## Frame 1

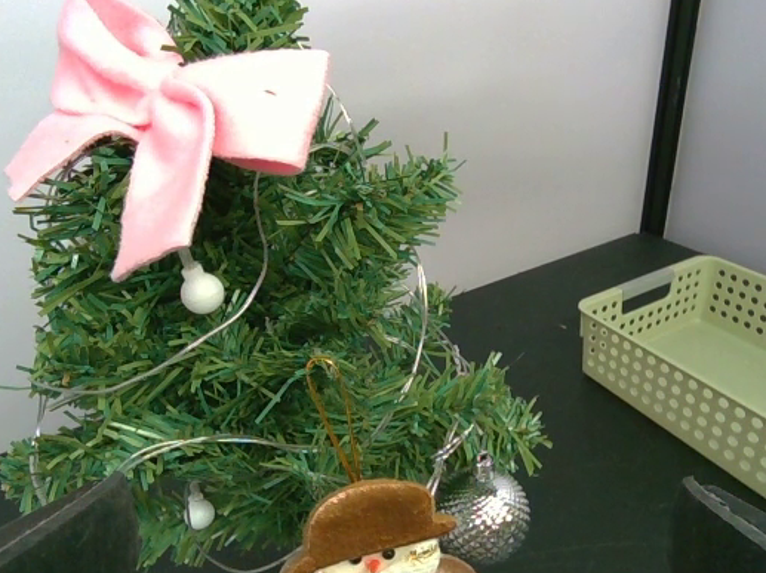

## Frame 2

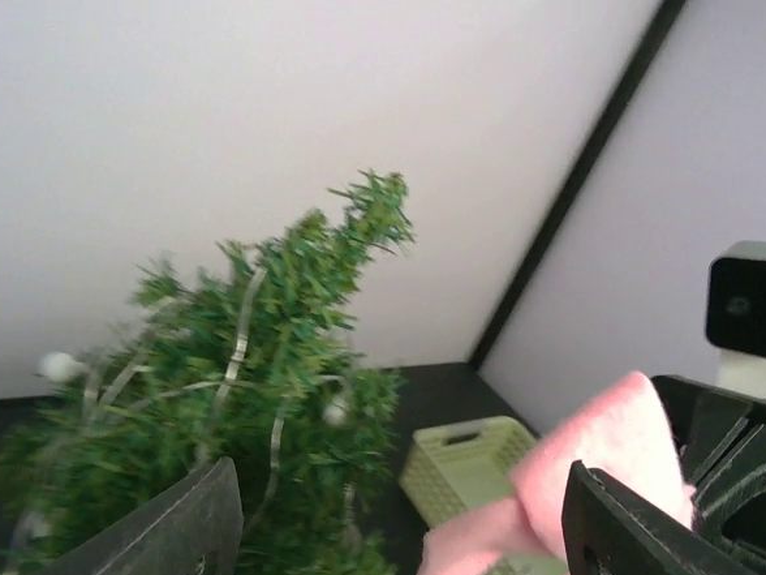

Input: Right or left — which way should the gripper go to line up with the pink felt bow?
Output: right
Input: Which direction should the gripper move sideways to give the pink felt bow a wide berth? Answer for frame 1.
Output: right
